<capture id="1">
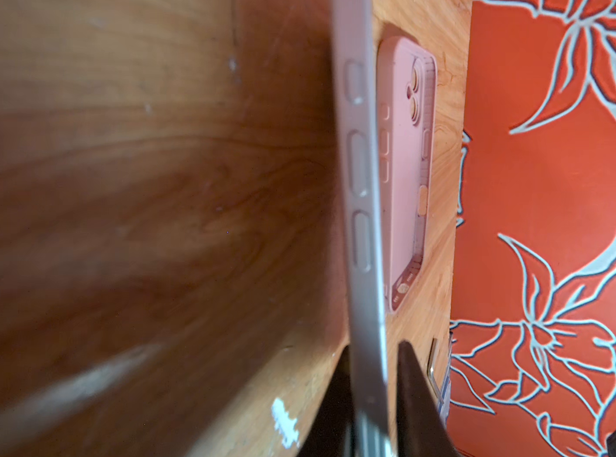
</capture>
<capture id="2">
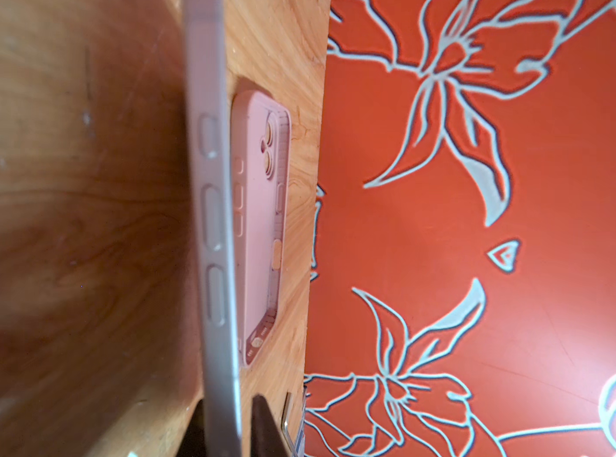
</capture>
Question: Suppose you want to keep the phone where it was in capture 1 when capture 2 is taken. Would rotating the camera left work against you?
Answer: no

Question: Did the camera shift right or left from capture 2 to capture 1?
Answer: left

